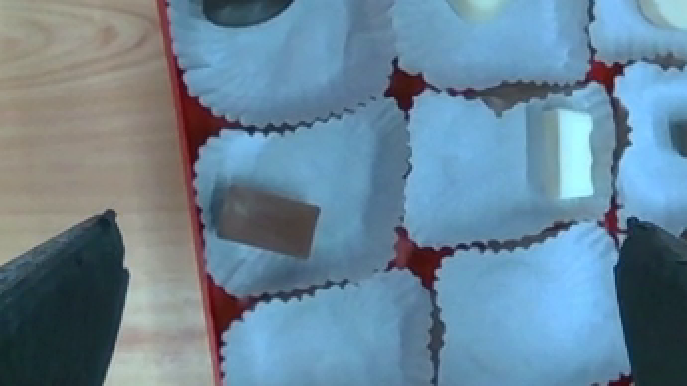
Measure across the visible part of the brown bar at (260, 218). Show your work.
Real span ≈ 3.7 cm
Opposite edges: (219, 208), (314, 232)
Span in pixels = sqrt((314 - 219)^2 + (232 - 208)^2) = 98 px
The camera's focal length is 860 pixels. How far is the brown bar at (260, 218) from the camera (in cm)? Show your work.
Distance = focal length * real span / span in pixels = 860 * 3.7 / 98 = 32.5 cm
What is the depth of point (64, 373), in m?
0.12
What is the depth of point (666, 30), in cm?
35.3
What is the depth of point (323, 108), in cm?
32.7
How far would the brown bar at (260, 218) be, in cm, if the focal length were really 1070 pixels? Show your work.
Distance = focal length * real span / span in pixels = 1070 * 3.7 / 98 = 40.4 cm
